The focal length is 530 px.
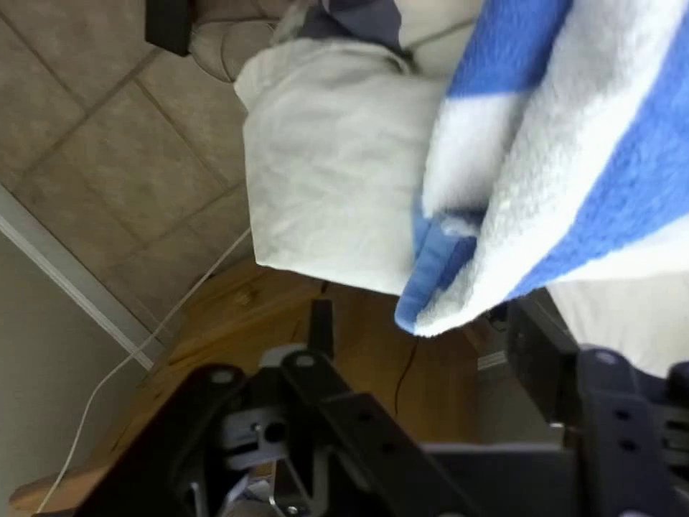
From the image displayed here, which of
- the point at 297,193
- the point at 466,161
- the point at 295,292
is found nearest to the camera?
the point at 466,161

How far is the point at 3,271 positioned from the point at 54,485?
0.694 meters

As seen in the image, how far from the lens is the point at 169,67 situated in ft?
3.502

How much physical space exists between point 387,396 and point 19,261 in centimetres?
107.7

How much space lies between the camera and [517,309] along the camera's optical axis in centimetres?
16.2

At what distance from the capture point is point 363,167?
1.101 ft

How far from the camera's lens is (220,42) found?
3.340 feet

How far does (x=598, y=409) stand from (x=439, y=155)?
21.8 cm

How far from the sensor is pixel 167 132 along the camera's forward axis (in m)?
1.152

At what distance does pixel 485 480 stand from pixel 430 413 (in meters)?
0.751

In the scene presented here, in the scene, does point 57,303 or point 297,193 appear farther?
point 57,303

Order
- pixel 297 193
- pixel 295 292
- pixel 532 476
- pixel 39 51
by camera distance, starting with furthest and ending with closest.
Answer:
pixel 39 51, pixel 295 292, pixel 297 193, pixel 532 476

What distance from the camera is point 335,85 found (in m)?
0.330

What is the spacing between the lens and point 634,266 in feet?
1.008

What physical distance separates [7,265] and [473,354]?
3.700 feet

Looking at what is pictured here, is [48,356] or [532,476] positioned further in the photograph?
[48,356]

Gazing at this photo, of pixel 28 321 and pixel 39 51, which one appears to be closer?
pixel 39 51

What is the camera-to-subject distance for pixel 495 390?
0.984 m

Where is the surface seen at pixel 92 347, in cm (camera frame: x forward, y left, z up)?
(137.6, 66.8, -23.7)

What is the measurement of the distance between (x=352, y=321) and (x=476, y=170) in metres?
0.495

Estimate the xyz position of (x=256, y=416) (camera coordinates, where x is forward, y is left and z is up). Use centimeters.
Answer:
(11.3, 1.9, -3.4)

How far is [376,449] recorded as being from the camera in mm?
86

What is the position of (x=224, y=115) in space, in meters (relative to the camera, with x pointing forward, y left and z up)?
(1.106, 0.254, 0.302)
